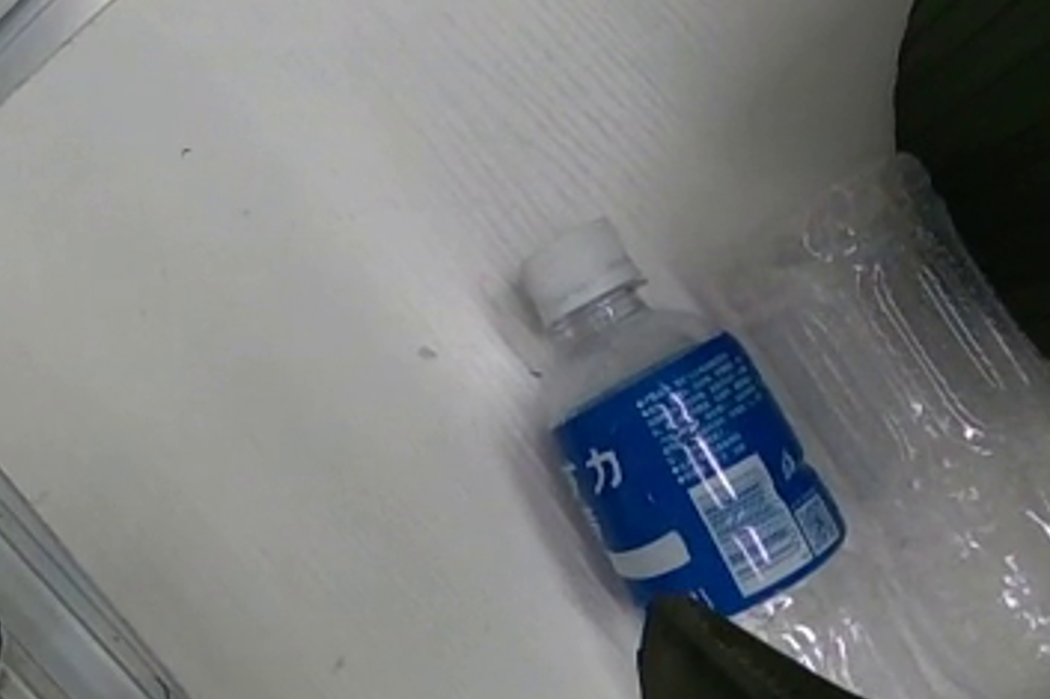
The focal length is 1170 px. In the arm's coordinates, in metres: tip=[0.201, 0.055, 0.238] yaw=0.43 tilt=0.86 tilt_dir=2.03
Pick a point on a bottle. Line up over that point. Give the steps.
Bottle: at (709, 507)
Going straight down, the gripper lands at: (367, 519)
Gap right in the image ≈ 0.094 m
Gap up in the image ≈ 0.008 m
Image right, in the arm's axes = (cos(yaw), sin(yaw)) = (cos(0.43), sin(0.43)) = (0.909, 0.417)
Image up, in the arm's axes = (-sin(yaw), cos(yaw)) = (-0.417, 0.909)
Move = gap right × image right + gap up × image up = 0.094 × (0.909, 0.417) + 0.008 × (-0.417, 0.909) = (0.082, 0.046) m
New position = tip + move = (0.201, 0.055) + (0.082, 0.046) = (0.283, 0.101) m
Length of the move = √(0.082² + 0.046²) = 0.094 m
Lined up to begin with (within 0.02 m)? 0.094 ≥ 0.02, so no
